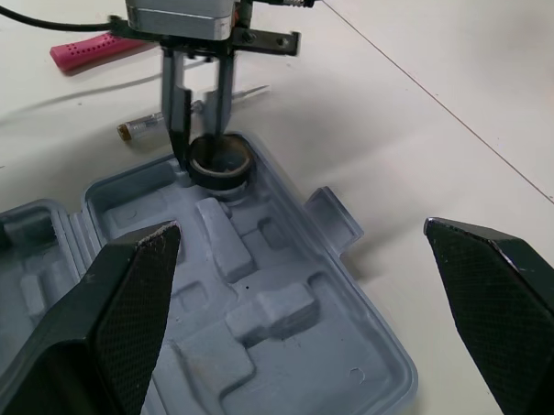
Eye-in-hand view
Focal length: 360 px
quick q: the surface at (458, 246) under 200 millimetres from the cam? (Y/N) Y
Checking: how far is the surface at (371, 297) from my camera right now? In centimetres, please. I'd say 21.0 centimetres.
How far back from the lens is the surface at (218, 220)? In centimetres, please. Roughly 22.6 centimetres.
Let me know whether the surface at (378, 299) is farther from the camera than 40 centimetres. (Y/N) N
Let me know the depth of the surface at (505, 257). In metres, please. About 0.070 metres from the camera.
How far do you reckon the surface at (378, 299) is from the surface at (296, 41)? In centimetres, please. About 15.7 centimetres apart.
